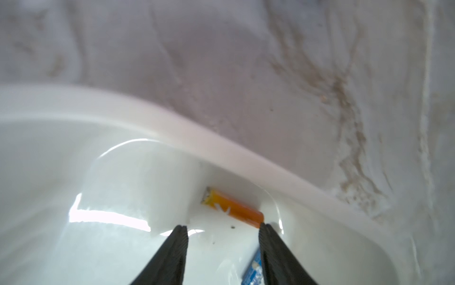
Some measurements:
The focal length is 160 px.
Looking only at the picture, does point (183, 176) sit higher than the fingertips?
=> Yes
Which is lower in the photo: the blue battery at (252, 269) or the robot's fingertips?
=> The blue battery at (252, 269)
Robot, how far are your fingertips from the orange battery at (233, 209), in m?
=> 0.014 metres
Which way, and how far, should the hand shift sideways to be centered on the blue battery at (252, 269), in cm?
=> Right: 2.0 centimetres
